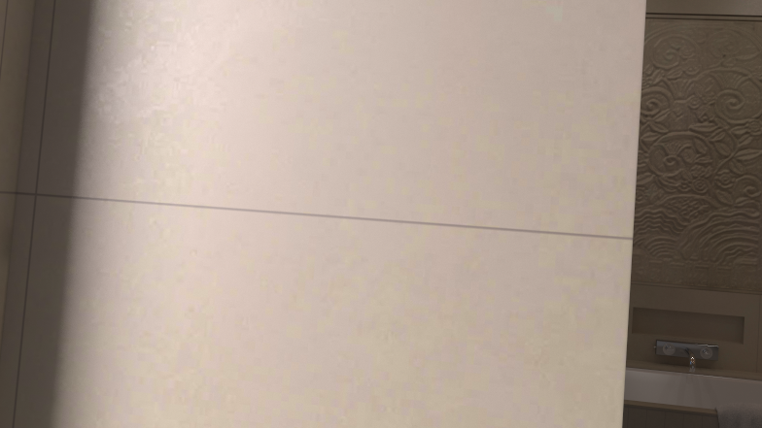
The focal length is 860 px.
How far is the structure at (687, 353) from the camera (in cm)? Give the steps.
Edges: (655, 352), (717, 357)
Real size ≈ 28.9 cm
Size in the image = sqrt((717 - 655)^2 + (357 - 352)^2) = 62 px
Distance from the camera = focal length * real size / size in the image = 860 * 28.9 / 62 = 400.9 cm
